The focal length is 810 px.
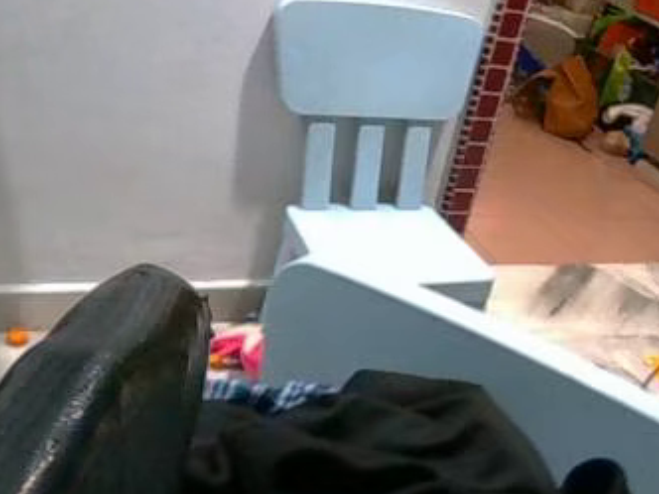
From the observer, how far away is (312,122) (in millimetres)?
1372

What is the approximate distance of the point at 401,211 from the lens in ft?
4.780

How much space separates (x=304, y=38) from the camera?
4.275 feet

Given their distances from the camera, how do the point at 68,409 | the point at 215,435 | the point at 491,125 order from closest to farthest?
the point at 68,409, the point at 215,435, the point at 491,125

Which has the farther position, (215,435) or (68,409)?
(215,435)

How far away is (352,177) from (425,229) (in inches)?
6.17

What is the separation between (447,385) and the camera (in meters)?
0.472

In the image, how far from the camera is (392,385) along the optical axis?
1.562 ft

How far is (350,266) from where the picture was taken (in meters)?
0.549

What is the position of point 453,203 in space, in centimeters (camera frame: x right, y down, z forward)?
(24.1, -8.4, 156.6)

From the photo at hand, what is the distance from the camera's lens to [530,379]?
479 millimetres

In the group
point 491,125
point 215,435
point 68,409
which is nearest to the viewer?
point 68,409

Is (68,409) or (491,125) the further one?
(491,125)

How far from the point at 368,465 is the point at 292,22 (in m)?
1.050

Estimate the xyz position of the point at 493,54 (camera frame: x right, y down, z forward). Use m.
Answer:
(0.292, -0.342, 1.442)

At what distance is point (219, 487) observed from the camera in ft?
1.099

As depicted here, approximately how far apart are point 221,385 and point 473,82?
3.629 ft

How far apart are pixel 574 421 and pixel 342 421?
0.462 ft

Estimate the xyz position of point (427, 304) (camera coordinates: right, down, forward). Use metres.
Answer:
(0.063, 0.037, 0.515)

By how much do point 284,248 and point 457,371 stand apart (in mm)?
939

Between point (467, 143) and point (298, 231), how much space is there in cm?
38.6

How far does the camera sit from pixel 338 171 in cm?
143.1
